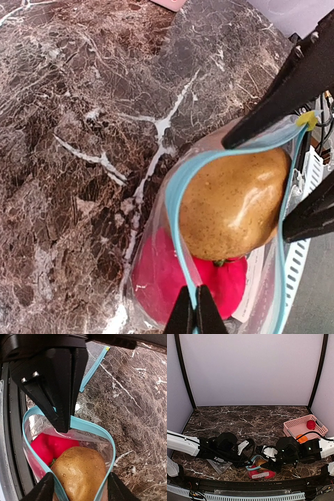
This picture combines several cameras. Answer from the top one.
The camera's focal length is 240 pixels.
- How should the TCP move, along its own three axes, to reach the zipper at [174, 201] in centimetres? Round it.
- Left 1 centimeter; up 3 centimeters; forward 3 centimeters.
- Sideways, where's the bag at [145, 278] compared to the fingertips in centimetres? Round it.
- Left 3 centimeters.
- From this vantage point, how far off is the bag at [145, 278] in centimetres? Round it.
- Roughly 13 centimeters.
